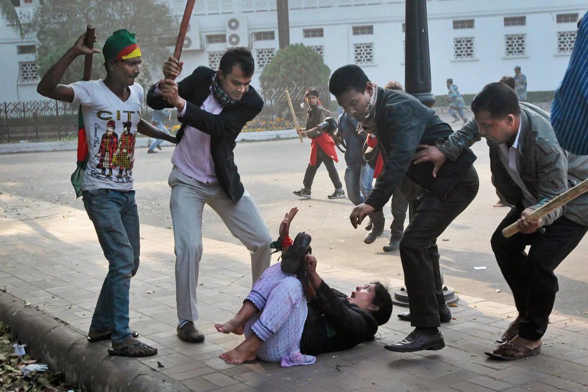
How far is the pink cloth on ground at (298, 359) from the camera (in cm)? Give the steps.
Edge pixels: (280, 361), (316, 358)
Real size ≈ 20.0 cm
Size in the image = √((316 − 280)² + (361 − 358)²) = 36 px
Focal length ≈ 740 px
Depth = focal length × real size / size in the image = 740 × 20.0 / 36 = 411.1 cm
